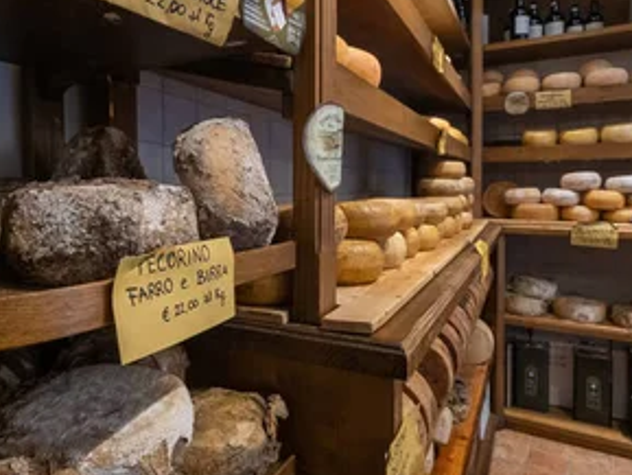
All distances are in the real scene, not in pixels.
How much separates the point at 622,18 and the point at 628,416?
79.6 inches

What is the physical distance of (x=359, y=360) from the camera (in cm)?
66

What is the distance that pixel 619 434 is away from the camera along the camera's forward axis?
8.33 ft

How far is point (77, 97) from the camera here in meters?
0.91

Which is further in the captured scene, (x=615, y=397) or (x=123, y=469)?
(x=615, y=397)

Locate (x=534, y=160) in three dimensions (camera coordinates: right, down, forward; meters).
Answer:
(1.09, -0.38, 2.71)

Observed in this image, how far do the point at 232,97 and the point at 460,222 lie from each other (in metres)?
1.02

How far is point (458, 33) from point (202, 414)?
2.18 metres

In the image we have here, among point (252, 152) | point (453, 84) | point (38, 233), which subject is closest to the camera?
point (38, 233)

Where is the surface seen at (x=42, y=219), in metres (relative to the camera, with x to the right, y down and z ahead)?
(-0.23, -0.01, 0.41)

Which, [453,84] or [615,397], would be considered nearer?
[453,84]

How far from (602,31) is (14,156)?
8.61ft

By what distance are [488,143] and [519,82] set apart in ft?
1.40

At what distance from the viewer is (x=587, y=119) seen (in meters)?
2.88

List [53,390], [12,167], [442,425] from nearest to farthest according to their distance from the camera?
[53,390]
[12,167]
[442,425]

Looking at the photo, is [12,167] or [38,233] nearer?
[38,233]

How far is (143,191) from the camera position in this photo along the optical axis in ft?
1.48

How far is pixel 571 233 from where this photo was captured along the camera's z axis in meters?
2.46

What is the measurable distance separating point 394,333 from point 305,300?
13 centimetres

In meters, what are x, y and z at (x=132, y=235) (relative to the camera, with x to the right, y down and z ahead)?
(-0.16, 0.00, 0.43)

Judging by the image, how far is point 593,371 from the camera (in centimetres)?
265

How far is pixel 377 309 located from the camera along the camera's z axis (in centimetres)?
75

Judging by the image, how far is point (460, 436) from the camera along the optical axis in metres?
1.77
